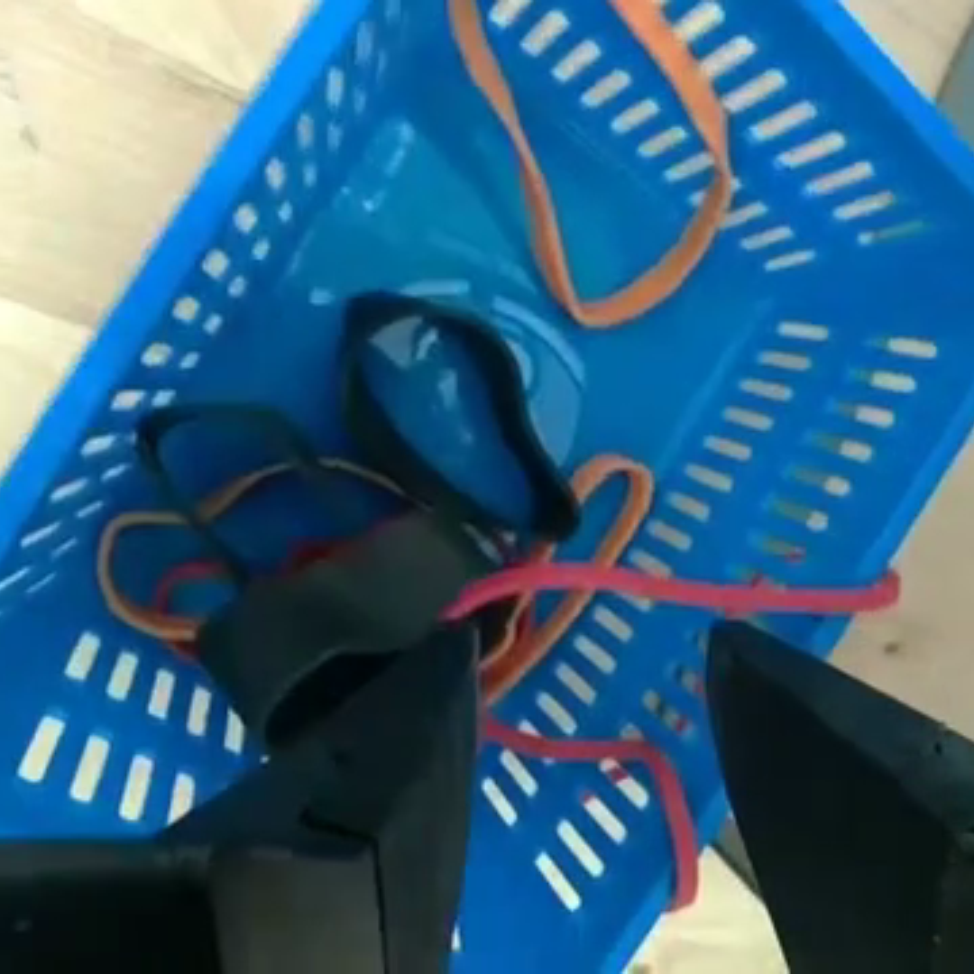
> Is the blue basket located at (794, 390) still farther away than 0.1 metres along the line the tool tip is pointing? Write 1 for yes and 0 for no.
0
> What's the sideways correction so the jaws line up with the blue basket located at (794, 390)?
44 millimetres right.
